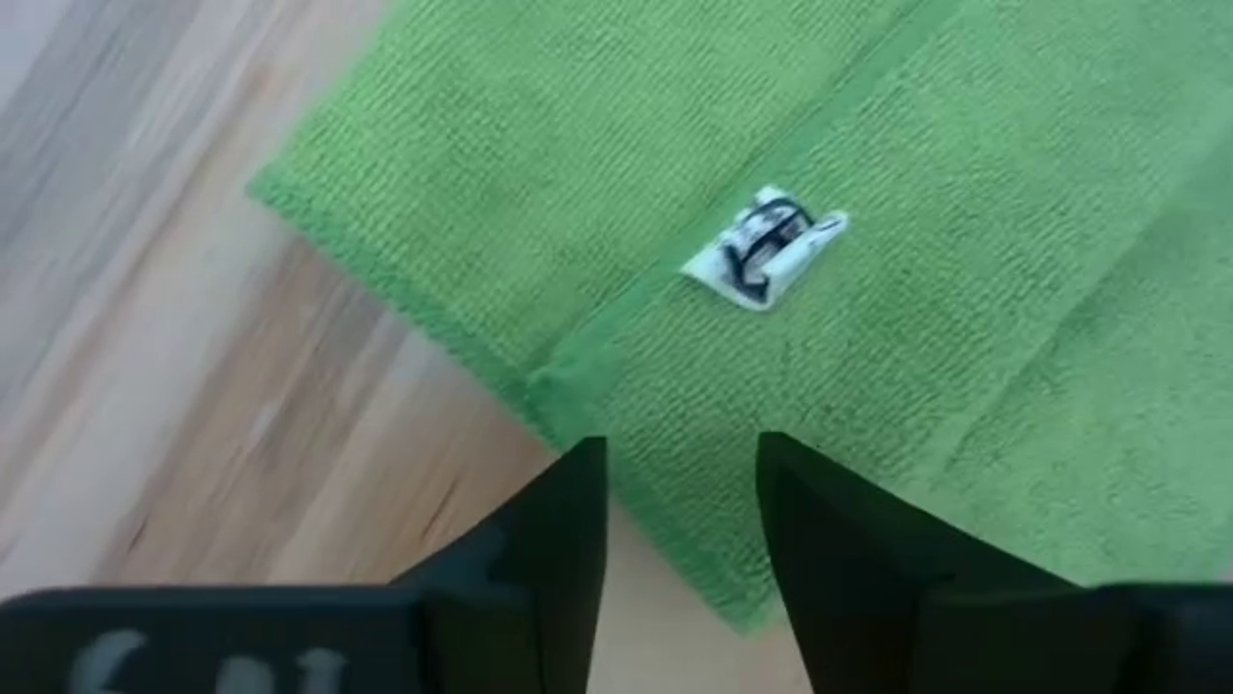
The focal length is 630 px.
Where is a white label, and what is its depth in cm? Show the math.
Pixel: (760, 245)
Opposite edges: (737, 220), (796, 275)
Apparent span = sqrt((796 - 737)^2 + (275 - 220)^2) = 81 px
Actual span ≈ 1.5 cm
Distance = focal length * actual span / apparent span = 630 * 1.5 / 81 = 11.7 cm
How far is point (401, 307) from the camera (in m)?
0.115
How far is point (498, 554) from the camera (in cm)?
6.4
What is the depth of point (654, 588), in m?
0.116
